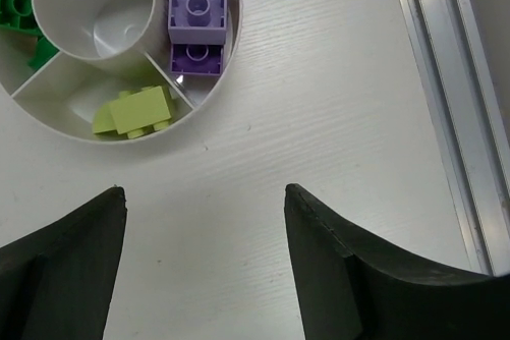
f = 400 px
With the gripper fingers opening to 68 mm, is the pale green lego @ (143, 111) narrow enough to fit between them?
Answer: Yes.
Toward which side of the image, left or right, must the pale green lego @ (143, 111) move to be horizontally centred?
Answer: Right.
